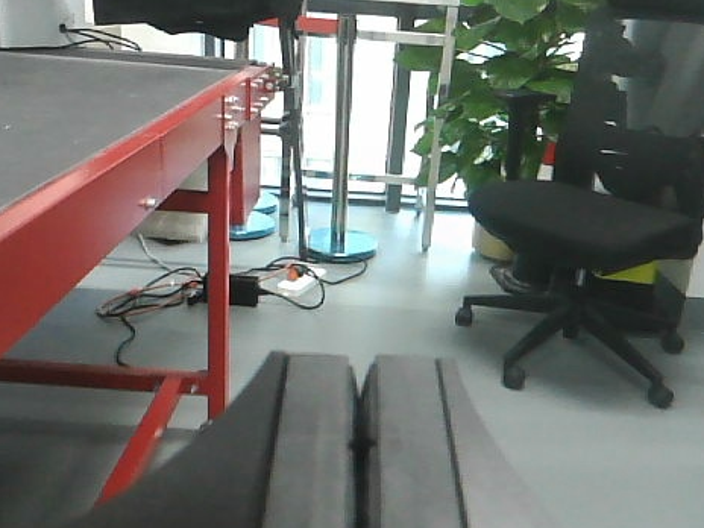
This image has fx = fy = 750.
* **the point at column 437, row 129 depth (from camera):** 2.61 m
* **the point at column 0, row 198 ↔ the point at column 384, row 317 distance:** 1.67 m
* **viewer distance to the point at column 700, row 509:** 1.52 m
* **the point at column 384, row 317 camera distance:** 2.28 m
* **direct distance the point at column 600, row 427–the point at column 372, row 301:** 0.85 m
* **distance the point at column 437, row 129 to the point at column 361, row 302:** 0.69 m
* **the point at column 372, row 301 distance to camera:** 2.40 m
